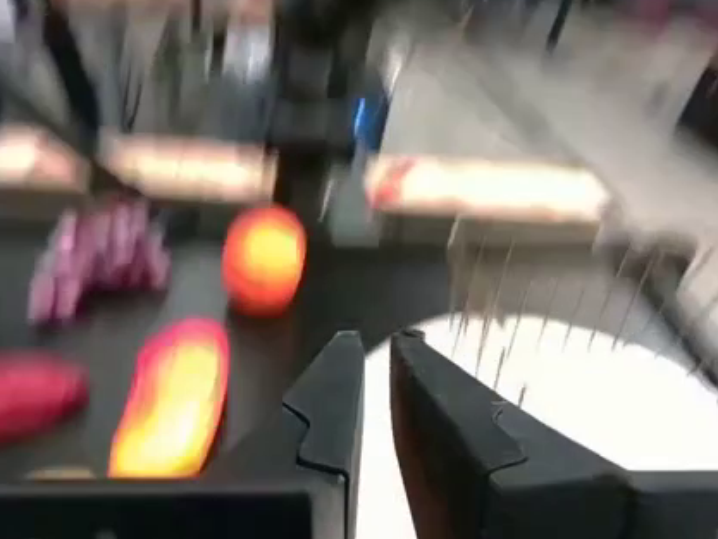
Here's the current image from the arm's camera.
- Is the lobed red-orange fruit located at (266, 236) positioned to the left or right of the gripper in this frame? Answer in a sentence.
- The lateral correction needed for the lobed red-orange fruit located at (266, 236) is to the left.
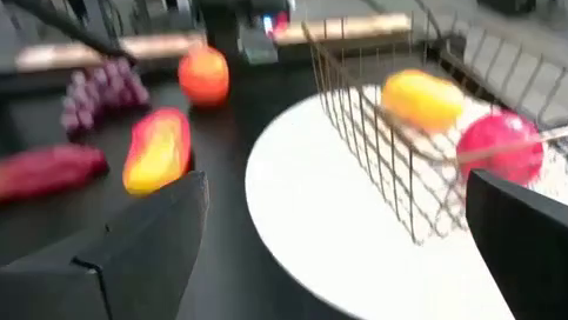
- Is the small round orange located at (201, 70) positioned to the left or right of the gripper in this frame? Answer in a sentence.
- The lateral correction needed for the small round orange located at (201, 70) is to the left.
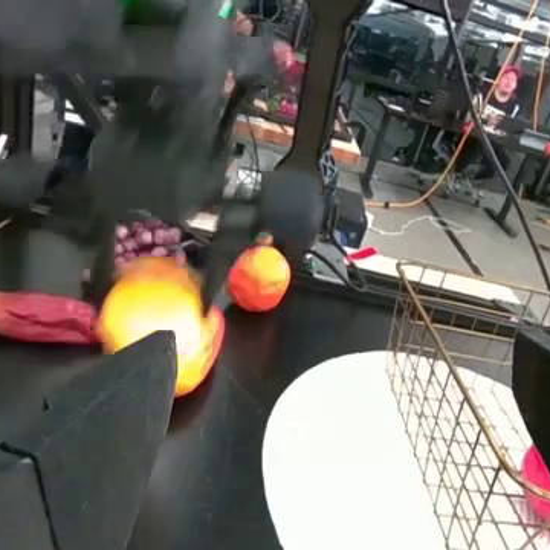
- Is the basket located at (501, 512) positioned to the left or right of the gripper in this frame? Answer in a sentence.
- The lateral correction needed for the basket located at (501, 512) is to the right.
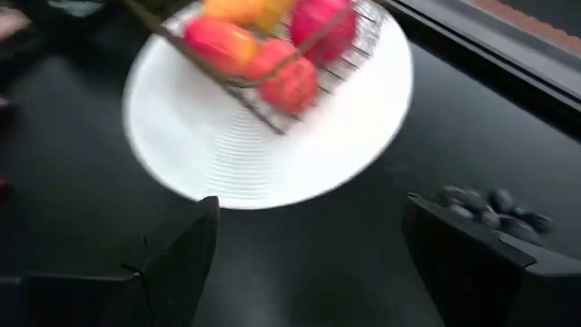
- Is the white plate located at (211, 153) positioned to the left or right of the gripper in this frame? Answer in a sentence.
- The lateral correction needed for the white plate located at (211, 153) is to the left.
